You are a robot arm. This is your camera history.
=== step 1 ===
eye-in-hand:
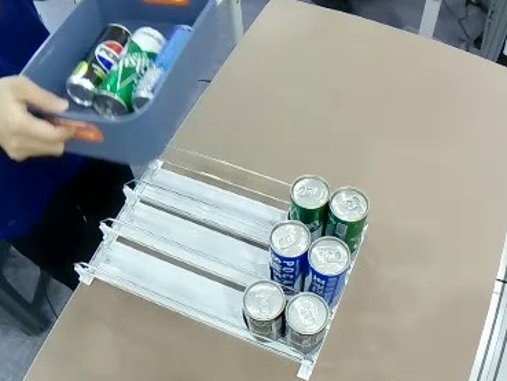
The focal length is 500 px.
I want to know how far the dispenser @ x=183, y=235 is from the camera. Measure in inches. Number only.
30.0
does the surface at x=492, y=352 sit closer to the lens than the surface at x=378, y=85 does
yes
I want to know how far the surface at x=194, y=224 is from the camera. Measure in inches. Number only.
30.4
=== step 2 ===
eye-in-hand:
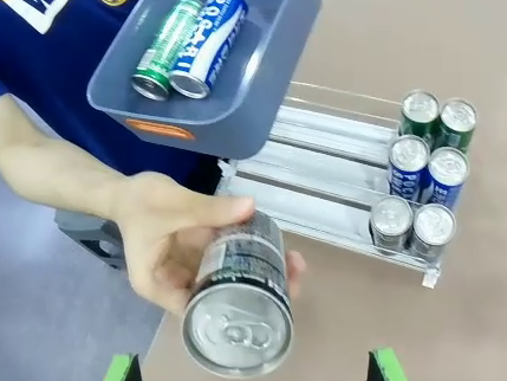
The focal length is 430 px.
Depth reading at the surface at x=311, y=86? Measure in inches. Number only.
29.7
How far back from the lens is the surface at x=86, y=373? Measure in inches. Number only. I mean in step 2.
62.4
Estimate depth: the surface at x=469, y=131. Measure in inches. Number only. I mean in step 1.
33.6
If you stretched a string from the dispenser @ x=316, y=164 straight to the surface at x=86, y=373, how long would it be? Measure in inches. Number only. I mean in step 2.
57.0
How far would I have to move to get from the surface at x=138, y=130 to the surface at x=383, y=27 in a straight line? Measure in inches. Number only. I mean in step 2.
21.7
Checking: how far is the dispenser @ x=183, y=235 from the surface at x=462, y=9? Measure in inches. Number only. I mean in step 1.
93.7
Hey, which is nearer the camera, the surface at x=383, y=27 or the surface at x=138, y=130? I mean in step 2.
surface at x=138, y=130
